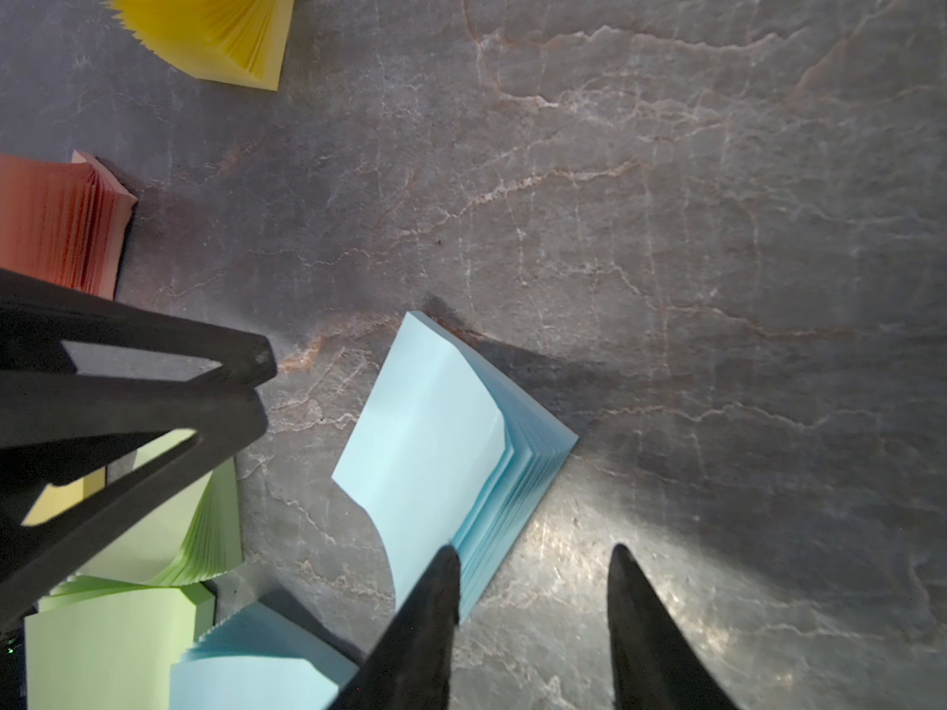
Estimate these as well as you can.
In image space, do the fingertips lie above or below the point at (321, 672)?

In the shot, the fingertips are above the point at (321, 672).

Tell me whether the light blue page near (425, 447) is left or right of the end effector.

To bring the tool in line with the light blue page near (425, 447), nudge it left.

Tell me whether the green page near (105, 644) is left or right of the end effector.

To bring the tool in line with the green page near (105, 644), nudge it left.

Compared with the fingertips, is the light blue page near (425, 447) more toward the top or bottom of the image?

The light blue page near (425, 447) is closer to the top edge than the fingertips.

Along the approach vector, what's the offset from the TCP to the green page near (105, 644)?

The remaining forward travel before the fingers are even with the green page near (105, 644) is 6.3 cm.

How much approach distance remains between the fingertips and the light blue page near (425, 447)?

In the pointing direction, the distance still to close between the jaws and the light blue page near (425, 447) is 5.6 cm.

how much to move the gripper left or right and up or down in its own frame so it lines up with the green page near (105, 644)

Aligning the claw with the green page near (105, 644) in the end effector's frame takes 23.4 cm to the left and 14.8 cm down.

